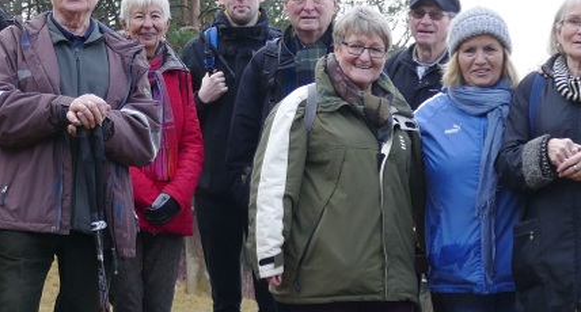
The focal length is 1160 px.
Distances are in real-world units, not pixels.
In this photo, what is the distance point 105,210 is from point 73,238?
0.18 metres

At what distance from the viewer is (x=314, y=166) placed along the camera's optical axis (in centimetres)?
489

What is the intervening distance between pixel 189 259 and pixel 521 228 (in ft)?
53.5

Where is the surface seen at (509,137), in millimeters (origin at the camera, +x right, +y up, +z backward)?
(931, 79, -4881)

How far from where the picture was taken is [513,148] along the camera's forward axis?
4819 mm

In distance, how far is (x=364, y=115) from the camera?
4.97 metres

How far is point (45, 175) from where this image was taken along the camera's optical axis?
4821 millimetres

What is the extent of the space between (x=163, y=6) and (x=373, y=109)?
1.89 meters

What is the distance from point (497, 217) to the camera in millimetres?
5009

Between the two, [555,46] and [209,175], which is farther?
[209,175]

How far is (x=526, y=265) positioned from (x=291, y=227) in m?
0.99

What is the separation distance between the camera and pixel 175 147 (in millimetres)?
6055

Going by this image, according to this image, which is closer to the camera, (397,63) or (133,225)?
(133,225)

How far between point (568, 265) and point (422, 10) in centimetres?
198

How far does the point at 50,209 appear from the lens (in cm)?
479

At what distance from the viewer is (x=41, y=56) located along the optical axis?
4989mm

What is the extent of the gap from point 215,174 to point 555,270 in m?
2.38

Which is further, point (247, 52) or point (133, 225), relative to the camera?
point (247, 52)

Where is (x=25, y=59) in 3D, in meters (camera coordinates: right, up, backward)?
(-1.11, 0.40, -4.97)

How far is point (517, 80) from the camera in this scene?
5.28 meters

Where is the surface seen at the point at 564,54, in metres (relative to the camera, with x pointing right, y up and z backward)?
(1.18, 0.44, -4.99)
